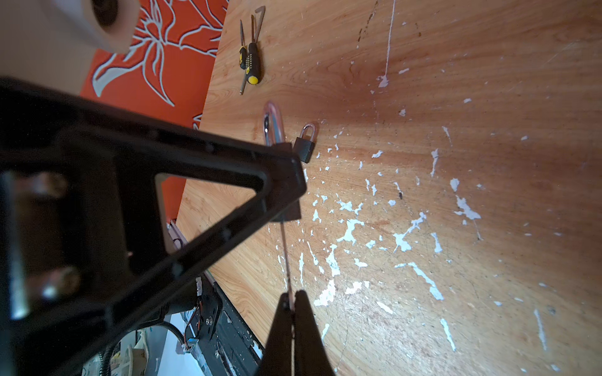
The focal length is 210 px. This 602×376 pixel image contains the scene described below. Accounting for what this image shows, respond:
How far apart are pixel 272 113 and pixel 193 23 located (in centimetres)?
74.6

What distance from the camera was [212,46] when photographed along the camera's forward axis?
26.60 inches

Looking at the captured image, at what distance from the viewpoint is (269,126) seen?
91mm

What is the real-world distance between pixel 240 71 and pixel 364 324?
516 millimetres

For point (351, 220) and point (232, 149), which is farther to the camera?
point (351, 220)

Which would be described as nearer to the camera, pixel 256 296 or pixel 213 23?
pixel 256 296

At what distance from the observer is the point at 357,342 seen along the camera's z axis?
0.205 m

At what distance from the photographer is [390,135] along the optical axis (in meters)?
0.217

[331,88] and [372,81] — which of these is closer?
[372,81]

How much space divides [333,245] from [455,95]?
179 mm

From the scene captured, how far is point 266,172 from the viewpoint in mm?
72

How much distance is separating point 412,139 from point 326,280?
0.167 meters

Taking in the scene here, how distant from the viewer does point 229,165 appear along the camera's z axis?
7.1 cm

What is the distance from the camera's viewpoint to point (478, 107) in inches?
6.66

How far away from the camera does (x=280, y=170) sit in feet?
0.246

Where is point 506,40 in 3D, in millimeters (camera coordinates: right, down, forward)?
(166, -103, 164)

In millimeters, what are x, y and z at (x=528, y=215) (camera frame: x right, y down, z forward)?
(157, 21, 141)
